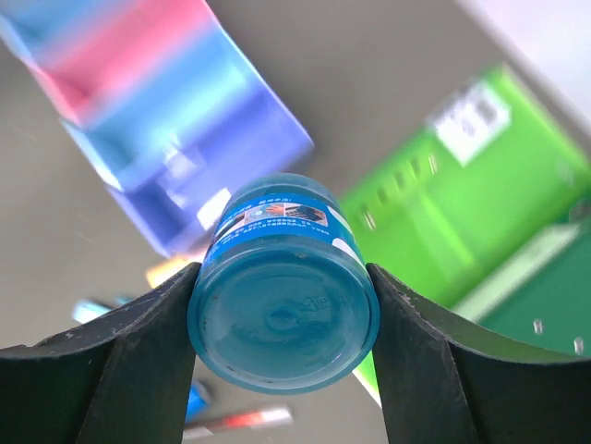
[request] Find the distance between the surface at <285, 284> and the camera. I need it in millimeters.
[reply] 112 mm
[request] I'd like the distance from the camera to the surface at <207, 388>. I need it in millimeters.
[reply] 374 mm
[request] I'd like the distance from the camera to the surface at <572, 335>. I need it in millimeters.
[reply] 280 mm
[request] Along the viewing direction, how far away is the surface at <201, 418>, in millimeters?
[reply] 370 mm
